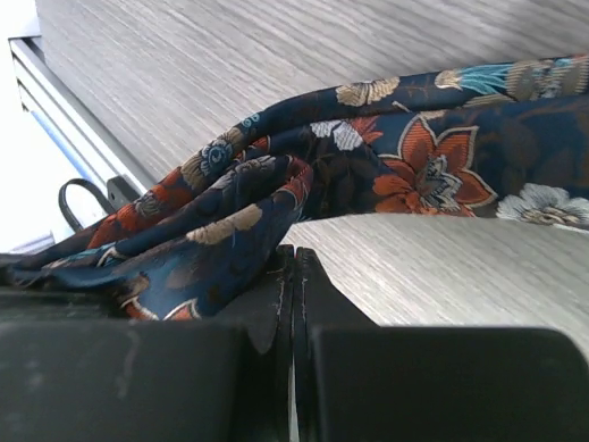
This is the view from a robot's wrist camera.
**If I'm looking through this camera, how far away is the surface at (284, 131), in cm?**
13.2 cm.

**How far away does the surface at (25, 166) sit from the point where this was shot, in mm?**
520 mm.

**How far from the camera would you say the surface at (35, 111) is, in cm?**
45.3 cm.

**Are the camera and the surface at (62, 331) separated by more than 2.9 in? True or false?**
False.

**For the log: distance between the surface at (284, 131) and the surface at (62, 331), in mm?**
104 mm.

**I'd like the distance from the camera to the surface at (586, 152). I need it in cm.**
9.2 cm.

